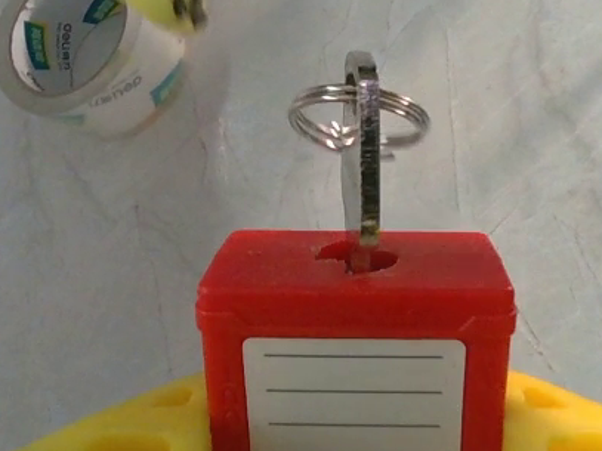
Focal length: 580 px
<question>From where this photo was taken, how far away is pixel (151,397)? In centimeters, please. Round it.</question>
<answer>Roughly 8 cm</answer>
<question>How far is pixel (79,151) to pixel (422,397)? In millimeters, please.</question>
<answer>Roughly 345 mm</answer>
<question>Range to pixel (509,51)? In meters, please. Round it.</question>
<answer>Roughly 0.28 m</answer>
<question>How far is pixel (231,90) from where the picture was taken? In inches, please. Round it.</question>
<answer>Roughly 13 in</answer>
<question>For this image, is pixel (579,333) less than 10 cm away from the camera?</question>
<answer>No</answer>
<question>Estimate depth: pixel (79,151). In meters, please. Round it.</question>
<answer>Roughly 0.37 m</answer>
